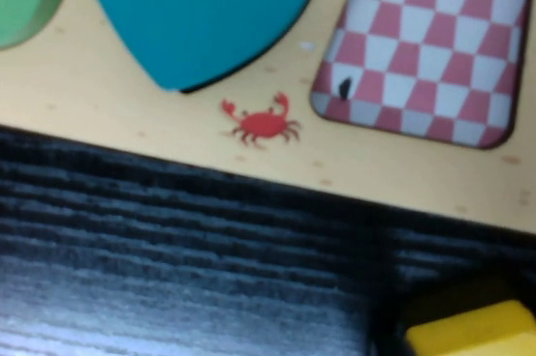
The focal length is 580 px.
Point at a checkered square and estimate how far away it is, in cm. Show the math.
Position in the image: (425, 48)
Edges: (332, 38), (517, 63)
Apparent size = sqrt((517 - 332)**2 + (63 - 38)**2) = 187 px
True size ~ 3.0 cm
Distance from the camera = focal length * true size / apparent size = 580 * 3.0 / 187 = 9.3 cm
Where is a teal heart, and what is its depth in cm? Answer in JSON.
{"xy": [192, 30], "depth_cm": 8.9}
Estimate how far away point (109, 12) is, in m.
0.089
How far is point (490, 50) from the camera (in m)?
0.095
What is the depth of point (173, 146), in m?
0.102
